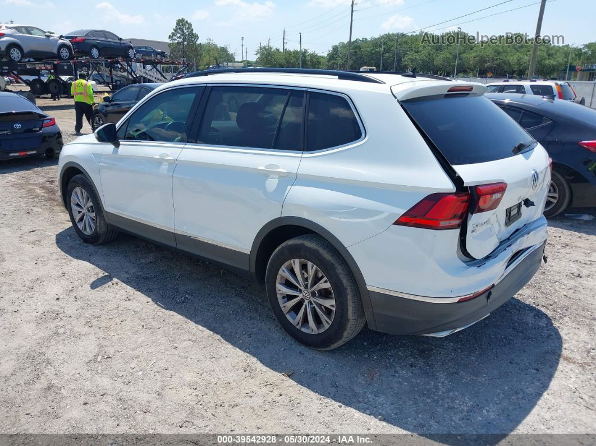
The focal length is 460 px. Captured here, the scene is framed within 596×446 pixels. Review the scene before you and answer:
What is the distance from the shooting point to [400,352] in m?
3.40

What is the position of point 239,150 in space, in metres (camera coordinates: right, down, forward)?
(-0.46, -0.57, 3.62)

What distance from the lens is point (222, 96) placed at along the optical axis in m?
3.90

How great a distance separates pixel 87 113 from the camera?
1466cm

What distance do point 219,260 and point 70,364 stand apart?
4.35 feet

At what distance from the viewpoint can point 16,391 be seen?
299 cm

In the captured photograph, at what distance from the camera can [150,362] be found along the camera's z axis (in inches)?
129

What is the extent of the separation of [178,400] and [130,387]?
367 millimetres

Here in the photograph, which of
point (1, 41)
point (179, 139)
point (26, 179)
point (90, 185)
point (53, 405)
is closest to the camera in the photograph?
point (53, 405)

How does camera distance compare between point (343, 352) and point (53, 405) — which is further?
point (343, 352)

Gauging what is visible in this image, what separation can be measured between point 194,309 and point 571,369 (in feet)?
9.55

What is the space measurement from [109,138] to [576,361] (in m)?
4.50

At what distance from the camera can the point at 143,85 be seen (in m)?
14.3

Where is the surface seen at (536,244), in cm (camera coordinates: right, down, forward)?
(176, 16, 340)

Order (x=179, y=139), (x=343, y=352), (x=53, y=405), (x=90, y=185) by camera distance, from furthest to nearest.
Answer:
1. (x=90, y=185)
2. (x=179, y=139)
3. (x=343, y=352)
4. (x=53, y=405)

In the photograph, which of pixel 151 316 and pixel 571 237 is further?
pixel 571 237

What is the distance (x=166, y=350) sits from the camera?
3.42 metres

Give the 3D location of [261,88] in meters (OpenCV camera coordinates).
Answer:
(-0.28, -1.05, 3.62)

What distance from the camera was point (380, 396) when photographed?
9.57 feet

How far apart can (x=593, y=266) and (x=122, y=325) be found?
4.67 meters

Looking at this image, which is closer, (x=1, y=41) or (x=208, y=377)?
(x=208, y=377)

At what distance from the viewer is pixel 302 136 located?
3.30 meters

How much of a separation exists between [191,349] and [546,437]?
2.36 m
